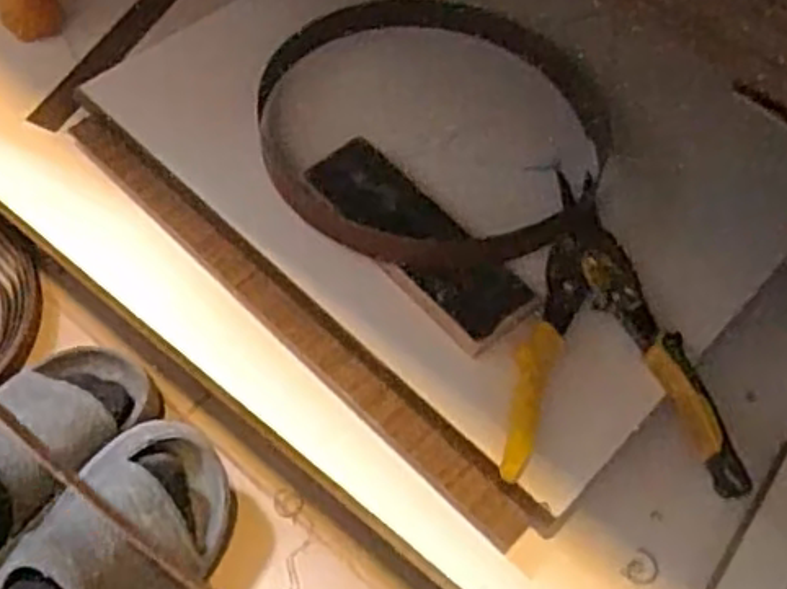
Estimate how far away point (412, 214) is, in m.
0.614
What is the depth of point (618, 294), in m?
0.587
